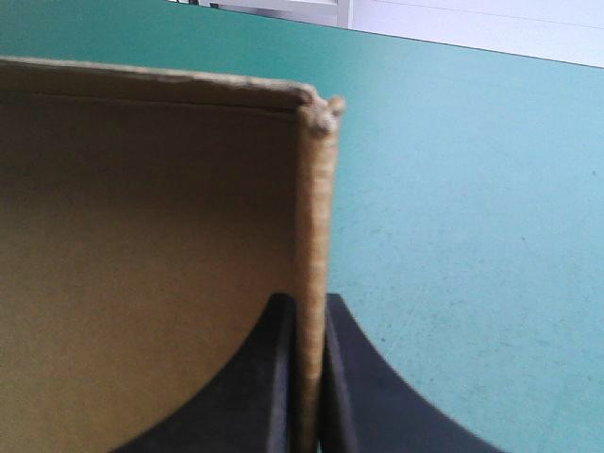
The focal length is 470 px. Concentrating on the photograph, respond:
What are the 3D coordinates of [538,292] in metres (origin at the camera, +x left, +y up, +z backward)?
(-0.140, -0.052, -0.278)

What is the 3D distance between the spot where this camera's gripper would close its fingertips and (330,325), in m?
0.025

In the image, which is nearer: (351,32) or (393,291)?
(393,291)

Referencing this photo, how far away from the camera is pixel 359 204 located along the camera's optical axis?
1.052 ft

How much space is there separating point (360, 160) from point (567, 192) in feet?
0.474

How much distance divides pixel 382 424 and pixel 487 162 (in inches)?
12.28

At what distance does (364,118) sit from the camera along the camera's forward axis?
37.7cm

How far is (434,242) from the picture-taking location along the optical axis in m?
0.301

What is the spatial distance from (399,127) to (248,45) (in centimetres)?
17.2

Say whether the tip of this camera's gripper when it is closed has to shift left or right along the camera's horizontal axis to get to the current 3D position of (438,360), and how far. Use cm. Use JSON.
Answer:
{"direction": "right", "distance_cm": 7.3}

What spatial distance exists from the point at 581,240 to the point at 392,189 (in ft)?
0.405

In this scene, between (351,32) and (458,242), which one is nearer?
(458,242)

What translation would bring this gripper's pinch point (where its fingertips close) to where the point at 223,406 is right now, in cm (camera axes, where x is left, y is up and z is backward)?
(1.3, 0.2, 5.2)

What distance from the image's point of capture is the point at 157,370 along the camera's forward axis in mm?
145

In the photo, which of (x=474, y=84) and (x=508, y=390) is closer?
(x=508, y=390)

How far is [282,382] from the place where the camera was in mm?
79

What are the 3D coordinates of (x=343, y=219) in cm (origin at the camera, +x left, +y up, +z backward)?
(-2.9, -1.0, -31.3)

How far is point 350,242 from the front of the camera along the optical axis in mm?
301

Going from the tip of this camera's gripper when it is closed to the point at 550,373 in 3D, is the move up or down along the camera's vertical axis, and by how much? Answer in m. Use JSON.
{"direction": "down", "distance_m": 0.057}

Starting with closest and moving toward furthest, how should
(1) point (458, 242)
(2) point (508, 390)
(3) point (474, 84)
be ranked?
(2) point (508, 390) → (1) point (458, 242) → (3) point (474, 84)

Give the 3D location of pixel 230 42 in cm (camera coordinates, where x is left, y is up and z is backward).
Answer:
(6.6, 15.4, -44.5)

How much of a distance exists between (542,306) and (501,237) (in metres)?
0.050

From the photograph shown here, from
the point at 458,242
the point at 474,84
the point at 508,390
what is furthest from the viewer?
the point at 474,84

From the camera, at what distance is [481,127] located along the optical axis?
36.9 centimetres

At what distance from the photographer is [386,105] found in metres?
0.387

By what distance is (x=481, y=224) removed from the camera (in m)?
0.310

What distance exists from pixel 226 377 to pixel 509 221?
276mm
